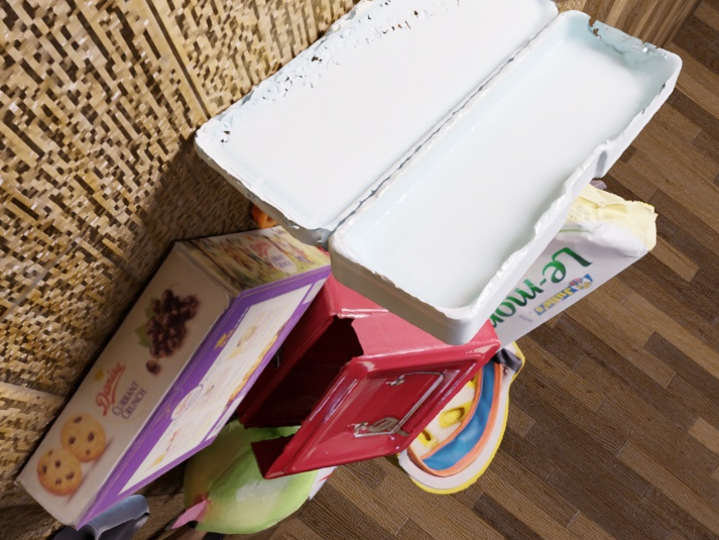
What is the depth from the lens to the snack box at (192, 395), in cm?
48.7
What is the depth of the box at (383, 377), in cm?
62.5
